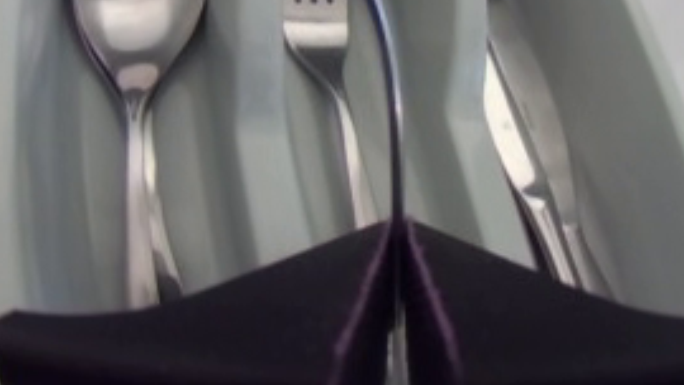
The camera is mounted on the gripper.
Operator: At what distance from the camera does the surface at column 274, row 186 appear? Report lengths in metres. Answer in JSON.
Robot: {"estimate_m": 0.151}
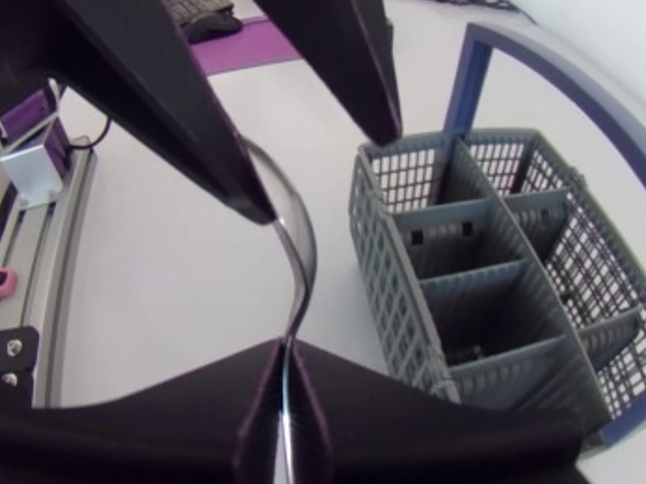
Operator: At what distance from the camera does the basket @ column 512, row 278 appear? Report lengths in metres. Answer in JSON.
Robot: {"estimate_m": 0.229}
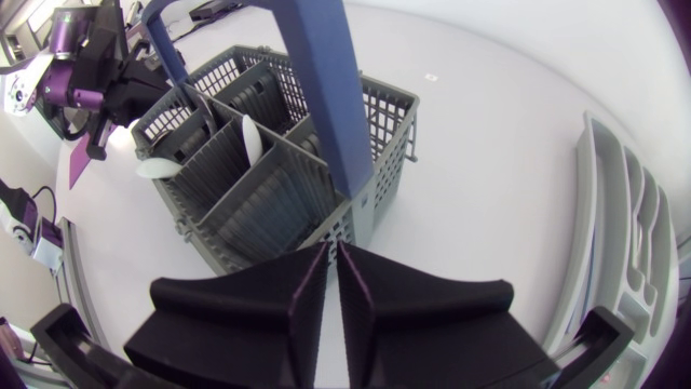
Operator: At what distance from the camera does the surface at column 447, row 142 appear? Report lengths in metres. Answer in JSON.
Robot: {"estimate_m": 0.267}
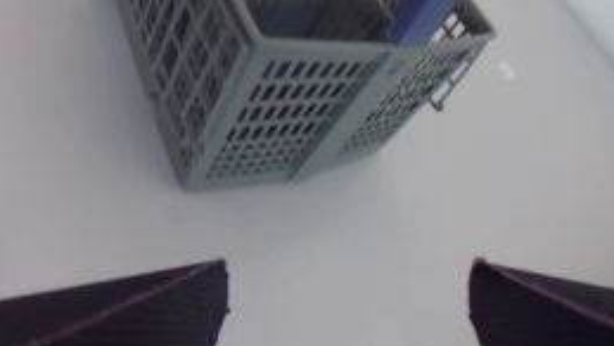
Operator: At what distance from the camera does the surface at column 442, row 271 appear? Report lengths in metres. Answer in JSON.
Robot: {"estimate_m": 0.321}
